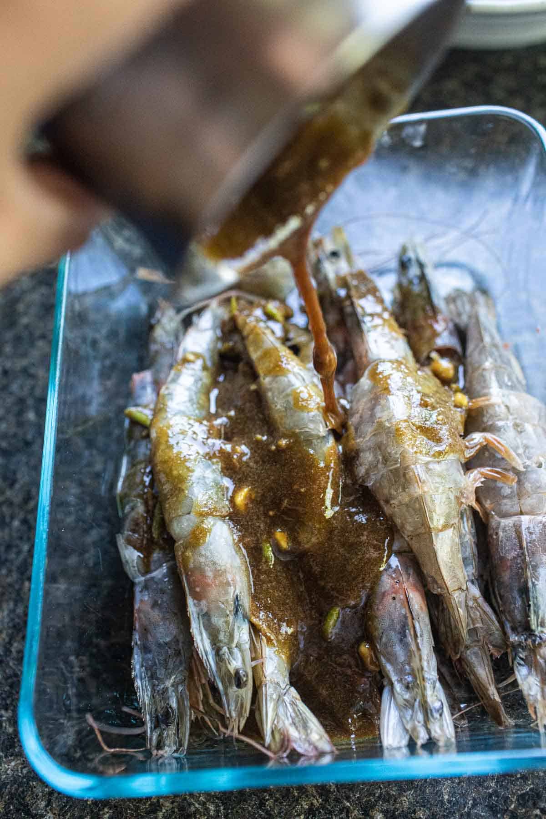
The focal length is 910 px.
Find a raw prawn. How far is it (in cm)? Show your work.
Position in the image: (447, 367)
Edge pixels: (414, 245), (499, 724)
Span in the image = √((499 - 414)² + (724 - 245)²) = 486 px
True span ≈ 14.5 cm
Depth = focal length × true span / span in the image = 910 × 14.5 / 486 = 27.2 cm
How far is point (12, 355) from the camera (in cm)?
29.2
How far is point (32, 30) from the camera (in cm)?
14.5
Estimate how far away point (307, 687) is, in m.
0.227
